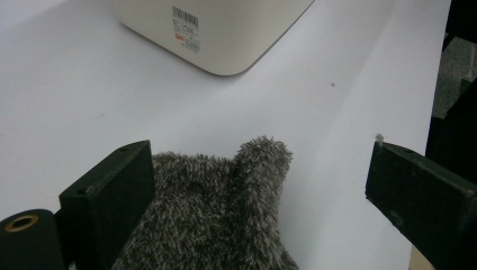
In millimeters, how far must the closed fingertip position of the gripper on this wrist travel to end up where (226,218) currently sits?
49

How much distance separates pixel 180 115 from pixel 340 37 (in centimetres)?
21.1

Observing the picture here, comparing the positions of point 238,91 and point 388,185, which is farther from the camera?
point 238,91

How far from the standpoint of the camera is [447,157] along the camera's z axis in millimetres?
310

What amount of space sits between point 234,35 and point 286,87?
3.07 inches

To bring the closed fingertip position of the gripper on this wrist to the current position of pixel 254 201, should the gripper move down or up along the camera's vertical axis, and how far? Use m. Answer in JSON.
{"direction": "down", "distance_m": 0.024}

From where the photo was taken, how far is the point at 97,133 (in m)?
0.197

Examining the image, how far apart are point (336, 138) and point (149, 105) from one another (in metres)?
0.168

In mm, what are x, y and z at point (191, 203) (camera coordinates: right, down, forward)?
(-26, 38, 138)

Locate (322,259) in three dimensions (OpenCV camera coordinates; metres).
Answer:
(0.056, 0.083, 0.163)

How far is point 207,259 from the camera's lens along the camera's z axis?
4.84 inches

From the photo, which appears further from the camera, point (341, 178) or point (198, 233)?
point (341, 178)

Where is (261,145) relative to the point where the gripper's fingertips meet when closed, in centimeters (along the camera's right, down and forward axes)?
(0.3, -0.1, 2.6)

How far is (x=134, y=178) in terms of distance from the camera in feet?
0.263

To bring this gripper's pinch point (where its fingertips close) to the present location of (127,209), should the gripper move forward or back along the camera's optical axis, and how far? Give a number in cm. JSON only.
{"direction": "back", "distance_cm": 3.7}

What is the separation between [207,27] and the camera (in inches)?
7.43

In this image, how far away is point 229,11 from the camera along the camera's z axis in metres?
0.171

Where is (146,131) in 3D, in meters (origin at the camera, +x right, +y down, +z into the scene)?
(-0.076, -0.003, 0.202)

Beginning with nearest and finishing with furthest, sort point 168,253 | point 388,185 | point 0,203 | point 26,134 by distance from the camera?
1. point 388,185
2. point 168,253
3. point 0,203
4. point 26,134

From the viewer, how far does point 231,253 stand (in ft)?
0.387

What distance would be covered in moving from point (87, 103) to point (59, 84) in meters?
0.037

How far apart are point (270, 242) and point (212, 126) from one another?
4.82 inches

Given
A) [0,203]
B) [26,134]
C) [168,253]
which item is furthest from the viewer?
[26,134]

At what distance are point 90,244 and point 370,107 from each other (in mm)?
247

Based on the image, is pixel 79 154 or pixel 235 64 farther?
pixel 235 64

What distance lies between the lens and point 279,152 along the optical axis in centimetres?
14.0

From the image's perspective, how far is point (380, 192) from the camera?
90 millimetres
